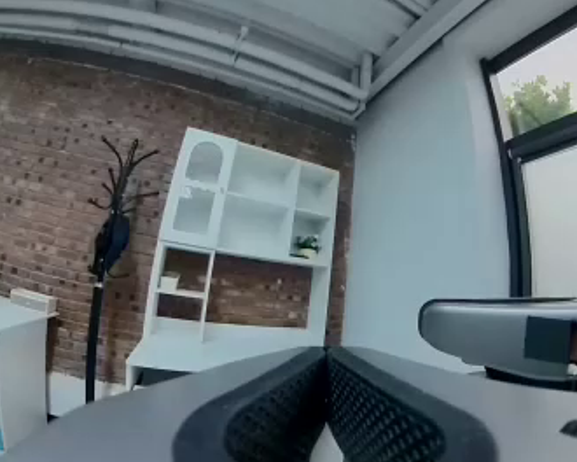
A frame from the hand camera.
Weighing pixel (415, 272) against pixel (296, 114) for camera distance, the nearer is pixel (415, 272).
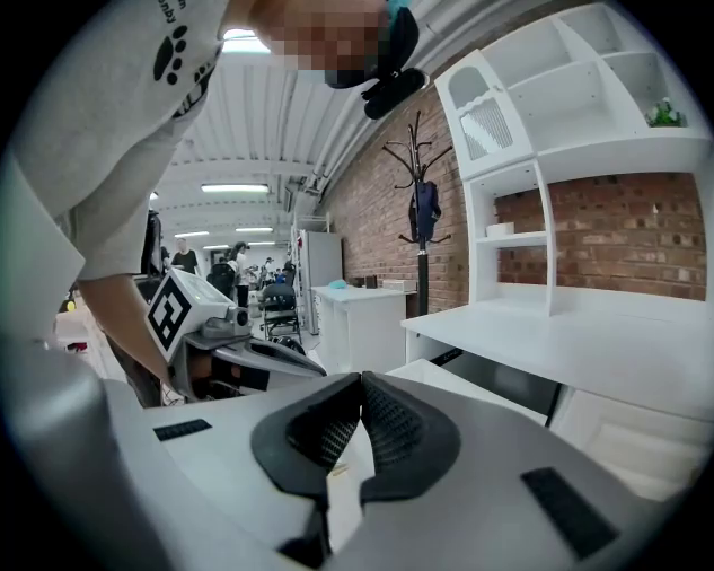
Weighing pixel (333, 187) against pixel (347, 299) for camera distance, the nearer is pixel (347, 299).
